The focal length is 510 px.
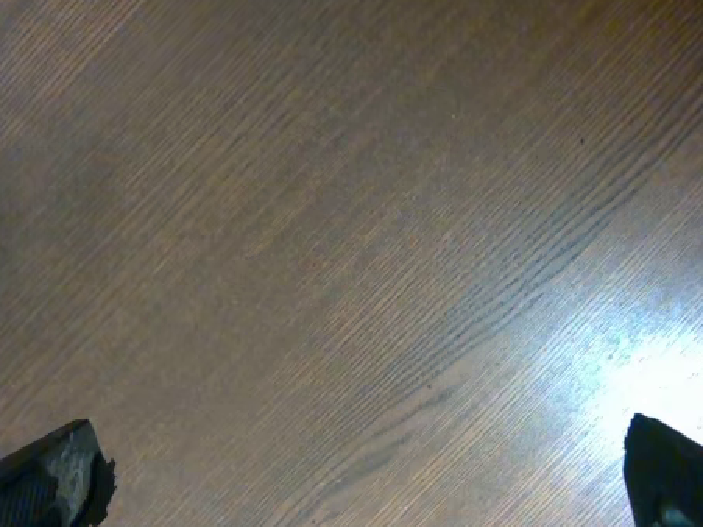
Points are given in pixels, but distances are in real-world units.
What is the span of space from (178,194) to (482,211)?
0.17 m

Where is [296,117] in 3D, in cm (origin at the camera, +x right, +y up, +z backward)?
(-3.1, 8.2, -28.5)

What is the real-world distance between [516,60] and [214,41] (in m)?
0.17

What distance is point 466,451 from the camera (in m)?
0.29

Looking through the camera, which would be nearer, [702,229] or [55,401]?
[55,401]

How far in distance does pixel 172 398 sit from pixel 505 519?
204 millimetres

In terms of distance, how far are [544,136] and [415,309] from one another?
12.5cm

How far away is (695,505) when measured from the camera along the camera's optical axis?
0.07 meters

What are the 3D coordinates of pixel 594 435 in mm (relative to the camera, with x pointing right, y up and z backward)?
(142, -101, -296)

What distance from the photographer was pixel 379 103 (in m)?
0.29

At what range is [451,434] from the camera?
29.1 cm

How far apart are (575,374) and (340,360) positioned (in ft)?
0.45

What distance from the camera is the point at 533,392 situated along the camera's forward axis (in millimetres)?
294

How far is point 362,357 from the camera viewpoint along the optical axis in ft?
0.94

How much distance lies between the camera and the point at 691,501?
70 millimetres

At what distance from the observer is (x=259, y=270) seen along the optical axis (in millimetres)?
284

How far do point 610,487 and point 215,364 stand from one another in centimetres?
24.0

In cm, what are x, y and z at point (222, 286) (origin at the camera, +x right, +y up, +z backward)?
(-7.3, -1.3, -28.3)

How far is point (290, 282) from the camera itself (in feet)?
0.94
